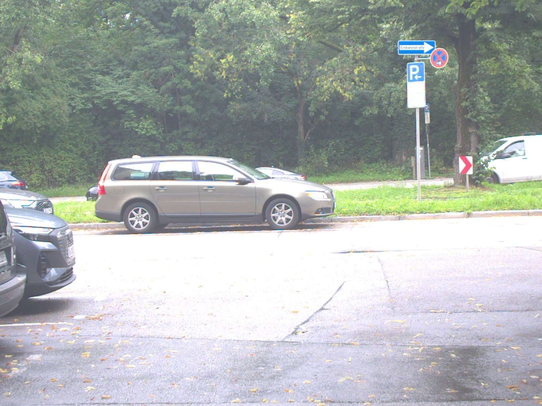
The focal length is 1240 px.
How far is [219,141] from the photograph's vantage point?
210 ft

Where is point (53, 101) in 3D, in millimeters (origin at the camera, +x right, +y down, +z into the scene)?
(-10358, -4788, 58847)

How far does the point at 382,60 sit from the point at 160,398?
59546 mm

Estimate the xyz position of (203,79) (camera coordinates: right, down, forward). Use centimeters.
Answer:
(-339, -620, 6255)

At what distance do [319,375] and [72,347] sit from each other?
8.61 feet

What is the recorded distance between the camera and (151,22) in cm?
6467

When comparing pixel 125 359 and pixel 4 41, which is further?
pixel 4 41

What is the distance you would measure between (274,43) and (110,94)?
972 cm

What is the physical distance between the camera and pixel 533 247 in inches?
742

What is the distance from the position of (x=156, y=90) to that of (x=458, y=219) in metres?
37.7

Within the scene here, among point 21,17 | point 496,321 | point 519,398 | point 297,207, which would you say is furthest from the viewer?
point 21,17

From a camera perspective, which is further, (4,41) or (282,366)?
(4,41)

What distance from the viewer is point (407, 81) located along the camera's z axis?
62.7 m

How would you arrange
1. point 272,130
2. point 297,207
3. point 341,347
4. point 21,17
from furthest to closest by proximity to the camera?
point 272,130 > point 21,17 > point 297,207 > point 341,347

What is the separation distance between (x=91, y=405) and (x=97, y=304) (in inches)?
218

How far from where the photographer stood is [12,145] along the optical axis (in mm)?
59900

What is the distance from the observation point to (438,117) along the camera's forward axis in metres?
59.8

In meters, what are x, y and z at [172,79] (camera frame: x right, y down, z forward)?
(-5.01, -6.25, 63.05)

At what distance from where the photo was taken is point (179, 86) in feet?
204

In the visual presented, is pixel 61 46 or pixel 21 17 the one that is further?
pixel 61 46

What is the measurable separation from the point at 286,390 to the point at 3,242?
3006 mm

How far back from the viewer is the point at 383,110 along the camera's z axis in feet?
196

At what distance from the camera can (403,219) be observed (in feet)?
84.0
